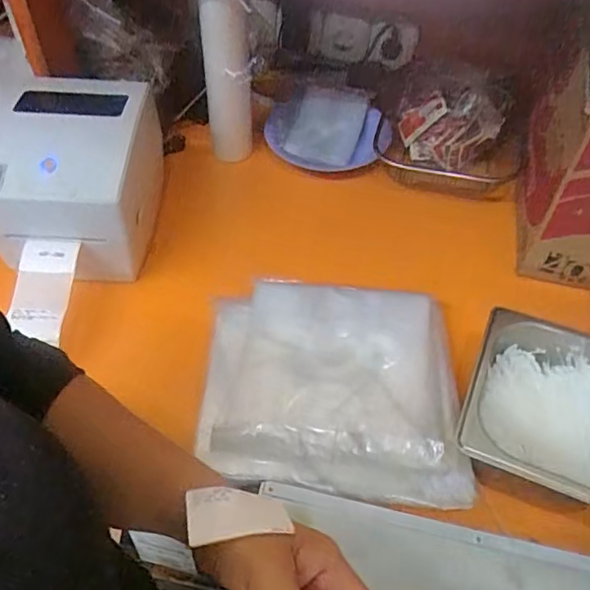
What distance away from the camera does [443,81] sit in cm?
86.5

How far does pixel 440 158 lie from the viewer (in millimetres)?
856

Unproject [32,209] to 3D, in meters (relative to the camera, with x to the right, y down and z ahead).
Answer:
(-0.288, -0.094, 0.604)

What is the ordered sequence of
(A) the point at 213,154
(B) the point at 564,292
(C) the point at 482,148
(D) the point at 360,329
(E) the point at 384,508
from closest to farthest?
(E) the point at 384,508
(D) the point at 360,329
(B) the point at 564,292
(C) the point at 482,148
(A) the point at 213,154

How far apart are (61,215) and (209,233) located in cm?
46.2

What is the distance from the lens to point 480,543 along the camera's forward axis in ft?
1.63

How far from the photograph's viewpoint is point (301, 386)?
0.56 m

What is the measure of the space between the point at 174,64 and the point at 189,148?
0.14 metres

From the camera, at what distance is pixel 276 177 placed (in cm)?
90.8

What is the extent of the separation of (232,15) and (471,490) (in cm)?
59.9

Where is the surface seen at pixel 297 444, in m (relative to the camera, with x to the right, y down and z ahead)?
(0.003, 0.144, 0.534)

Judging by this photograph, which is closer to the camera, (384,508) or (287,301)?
(384,508)

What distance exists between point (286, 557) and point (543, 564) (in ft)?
0.99

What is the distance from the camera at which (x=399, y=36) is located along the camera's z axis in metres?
0.90

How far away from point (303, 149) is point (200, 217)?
23.3cm

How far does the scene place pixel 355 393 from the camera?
555 millimetres

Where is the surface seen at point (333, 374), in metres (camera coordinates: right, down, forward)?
(0.039, 0.081, 0.569)

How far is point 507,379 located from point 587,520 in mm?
144

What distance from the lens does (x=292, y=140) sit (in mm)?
957

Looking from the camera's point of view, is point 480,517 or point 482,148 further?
point 482,148

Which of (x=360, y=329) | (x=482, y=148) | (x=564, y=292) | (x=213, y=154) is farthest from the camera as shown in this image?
(x=213, y=154)

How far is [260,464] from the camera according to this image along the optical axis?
537 millimetres

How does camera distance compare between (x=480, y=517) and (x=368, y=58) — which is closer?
(x=480, y=517)
